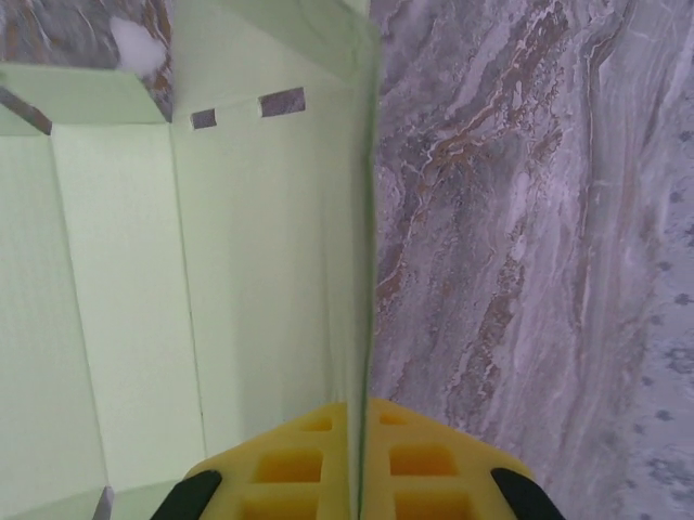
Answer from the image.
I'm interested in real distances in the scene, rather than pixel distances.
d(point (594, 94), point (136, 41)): 28.3cm
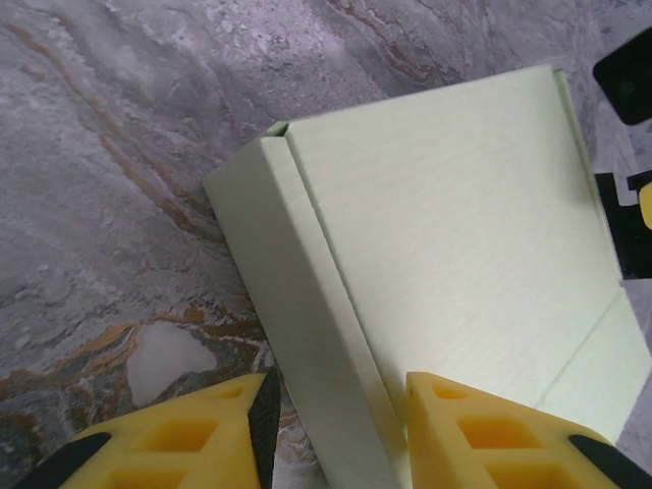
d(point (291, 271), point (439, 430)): 4.5cm
